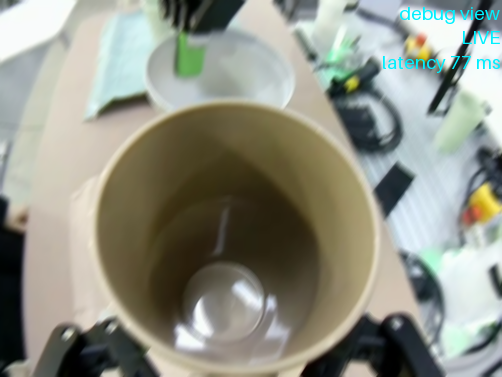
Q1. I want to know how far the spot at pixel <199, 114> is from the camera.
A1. Maybe 10.8 cm.

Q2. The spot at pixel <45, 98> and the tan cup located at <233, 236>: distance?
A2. 243.4 cm

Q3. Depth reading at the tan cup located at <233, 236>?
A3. The camera is 16.2 cm from the tan cup located at <233, 236>.

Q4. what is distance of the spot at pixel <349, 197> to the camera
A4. Looks like 10.4 cm.

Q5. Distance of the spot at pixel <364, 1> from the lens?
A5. I'd estimate 188.8 cm.

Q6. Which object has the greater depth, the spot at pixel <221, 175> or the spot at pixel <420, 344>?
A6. I'd go with the spot at pixel <221, 175>.

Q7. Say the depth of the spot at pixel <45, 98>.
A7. 189.0 cm or so.

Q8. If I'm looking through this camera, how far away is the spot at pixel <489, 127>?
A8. 67.8 cm or so.

